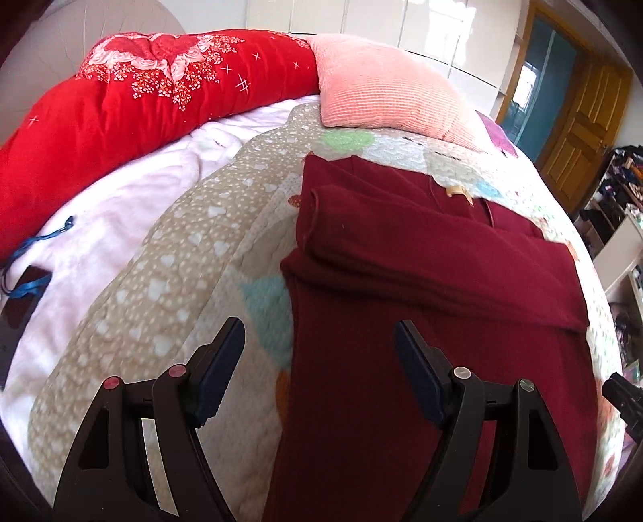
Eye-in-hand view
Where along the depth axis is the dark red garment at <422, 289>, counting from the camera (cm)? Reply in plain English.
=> Looking through the camera, the dark red garment at <422, 289> is about 16.8 cm away.
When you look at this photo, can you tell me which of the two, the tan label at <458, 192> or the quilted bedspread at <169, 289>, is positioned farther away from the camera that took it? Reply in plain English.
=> Looking at the tan label at <458, 192> and the quilted bedspread at <169, 289>, the one further back is the tan label.
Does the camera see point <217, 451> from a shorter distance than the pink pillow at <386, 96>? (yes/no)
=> yes
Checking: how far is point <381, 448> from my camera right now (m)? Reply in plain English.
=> The distance between the lens and point <381, 448> is 0.107 m.
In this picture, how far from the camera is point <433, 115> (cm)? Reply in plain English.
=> Relative to the camera, point <433, 115> sits at a depth of 38.3 cm.
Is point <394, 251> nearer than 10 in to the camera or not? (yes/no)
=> yes
